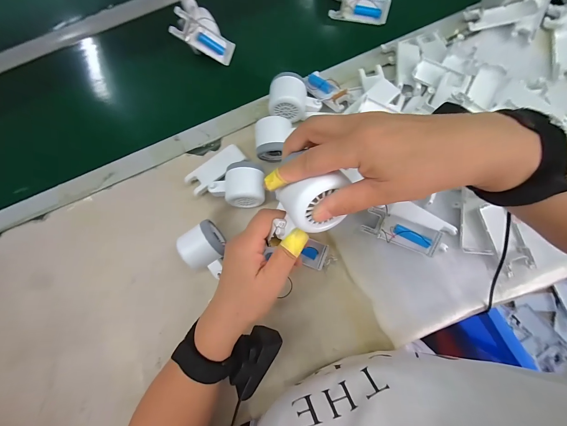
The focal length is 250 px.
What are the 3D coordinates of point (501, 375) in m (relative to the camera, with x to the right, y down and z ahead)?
(0.166, 0.124, 0.194)

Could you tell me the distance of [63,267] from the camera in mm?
404

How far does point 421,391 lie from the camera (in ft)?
0.687

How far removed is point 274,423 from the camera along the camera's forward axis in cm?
22.5

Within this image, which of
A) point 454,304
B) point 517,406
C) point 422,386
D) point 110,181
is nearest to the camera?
point 517,406

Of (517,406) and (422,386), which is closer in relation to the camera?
(517,406)

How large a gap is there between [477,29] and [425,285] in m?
0.435

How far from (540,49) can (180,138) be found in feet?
2.013

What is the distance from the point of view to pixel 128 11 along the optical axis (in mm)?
544

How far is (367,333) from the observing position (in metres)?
0.348

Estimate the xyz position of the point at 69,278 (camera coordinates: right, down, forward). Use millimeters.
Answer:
(-337, 103, 400)

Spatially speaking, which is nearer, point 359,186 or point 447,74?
point 359,186

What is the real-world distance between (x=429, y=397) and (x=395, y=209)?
254mm

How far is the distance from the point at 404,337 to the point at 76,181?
1.845 feet

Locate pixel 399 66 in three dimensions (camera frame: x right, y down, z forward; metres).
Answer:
(0.188, -0.237, 0.413)

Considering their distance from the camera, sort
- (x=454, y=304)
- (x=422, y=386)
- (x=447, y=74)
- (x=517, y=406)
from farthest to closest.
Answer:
(x=447, y=74) → (x=454, y=304) → (x=422, y=386) → (x=517, y=406)

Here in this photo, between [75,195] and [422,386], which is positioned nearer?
[422,386]

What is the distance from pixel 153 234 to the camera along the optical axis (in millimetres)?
409

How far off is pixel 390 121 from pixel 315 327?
300 millimetres

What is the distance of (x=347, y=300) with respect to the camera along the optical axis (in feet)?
1.189

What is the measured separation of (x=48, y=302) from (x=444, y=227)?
0.606 meters

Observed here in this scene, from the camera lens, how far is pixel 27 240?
408 millimetres

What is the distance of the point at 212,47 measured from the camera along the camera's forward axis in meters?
0.445
